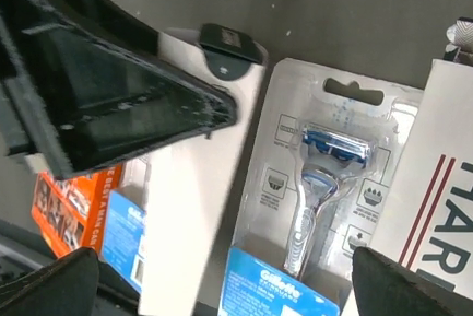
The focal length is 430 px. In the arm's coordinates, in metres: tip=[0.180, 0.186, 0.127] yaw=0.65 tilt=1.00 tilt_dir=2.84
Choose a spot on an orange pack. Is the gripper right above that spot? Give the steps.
Orange pack: pixel (68, 212)
Spot straight below the gripper: (366, 216)
Error right in the picture ≈ -0.287 m
Error up in the picture ≈ -0.026 m
Picture right, in the arm's axes = (cos(yaw), sin(yaw)) = (cos(0.65), sin(0.65)) = (0.796, 0.605)
Picture up, in the arm's axes = (-sin(yaw), cos(yaw)) = (-0.605, 0.796)
Move = error right * picture right + error up * picture up = -0.287 * (0.796, 0.605) + (-0.026) * (-0.605, 0.796) = (-0.213, -0.194) m
New position = tip + move = (0.180, 0.186) + (-0.213, -0.194) = (-0.033, -0.008) m
Length of the move = sqrt((-0.213)^2 + (-0.194)^2) = 0.288 m
Lined up (within 0.02 m)? 0.288 >= 0.02, so no
